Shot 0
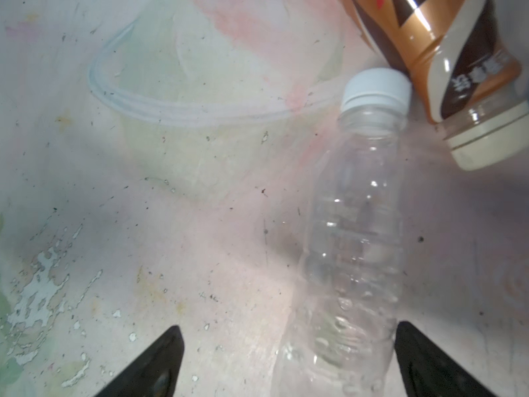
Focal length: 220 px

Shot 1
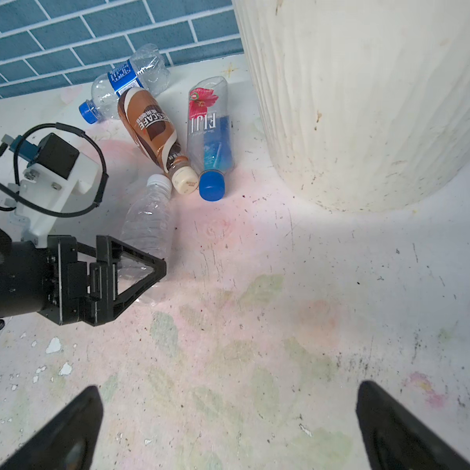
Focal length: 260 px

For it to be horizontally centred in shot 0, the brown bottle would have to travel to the left.
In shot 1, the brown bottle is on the left.
